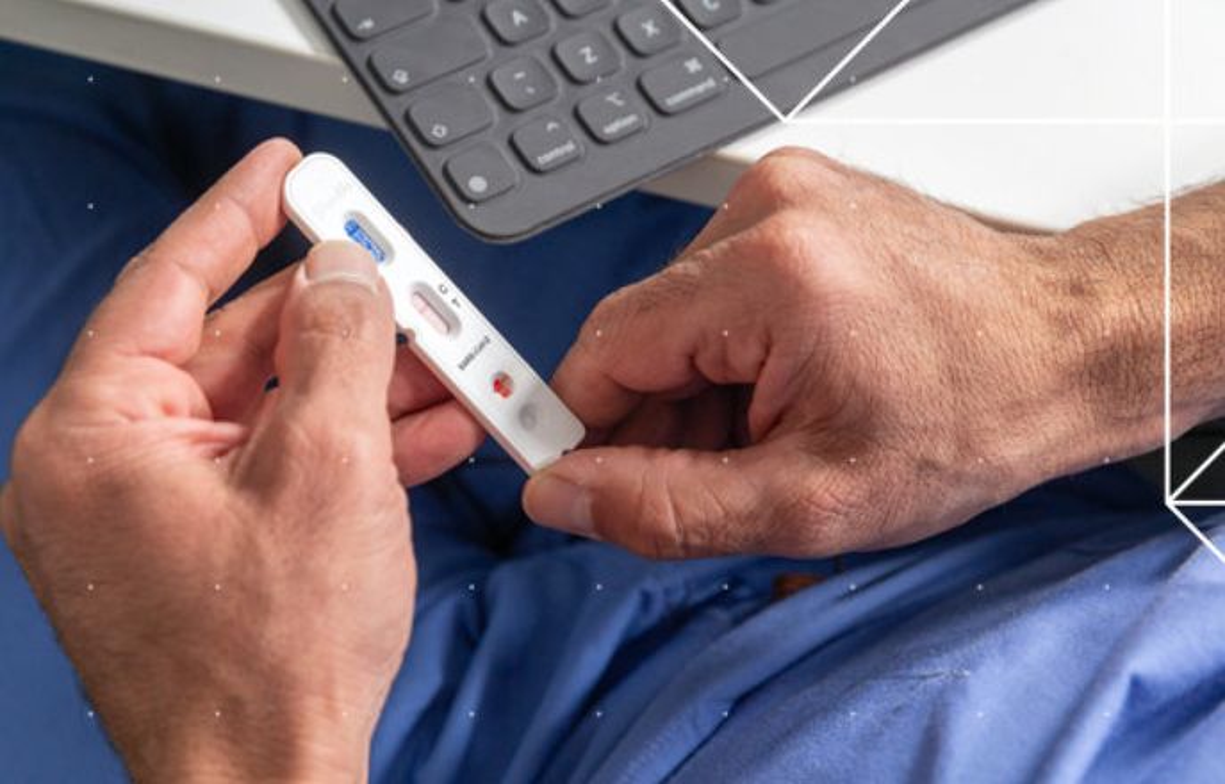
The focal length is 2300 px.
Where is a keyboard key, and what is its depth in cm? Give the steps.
Position in the image: (428, 54)
Edge pixels: (373, 70), (480, 36)
Span in pixels = sqrt((480 - 373)**2 + (70 - 36)**2) = 112 px
Physical span ~ 2.2 cm
Depth = focal length * physical span / span in pixels = 2300 * 2.2 / 112 = 45.2 cm
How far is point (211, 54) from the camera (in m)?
0.46
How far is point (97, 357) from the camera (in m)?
0.42
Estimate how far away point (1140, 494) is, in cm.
50.2
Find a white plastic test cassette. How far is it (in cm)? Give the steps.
Position in the image: (435, 318)
Edge pixels: (300, 164), (560, 453)
Span in pixels = sqrt((560 - 300)**2 + (453 - 164)**2) = 389 px
Physical span ~ 7.7 cm
Depth = focal length * physical span / span in pixels = 2300 * 7.7 / 389 = 45.5 cm
